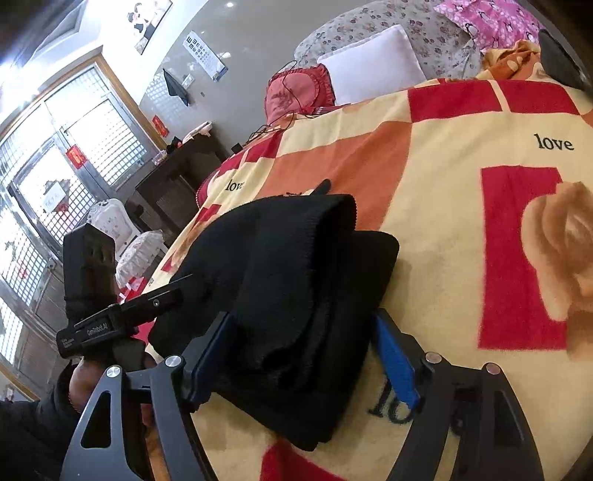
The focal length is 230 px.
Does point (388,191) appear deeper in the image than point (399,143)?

No

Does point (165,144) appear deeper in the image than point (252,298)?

Yes

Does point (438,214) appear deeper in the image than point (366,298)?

Yes

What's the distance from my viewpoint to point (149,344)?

The picture puts point (149,344) at a depth of 24.0 cm.

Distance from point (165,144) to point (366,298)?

The 3D distance between point (366,298) and point (165,144) comes to 283.7 cm.

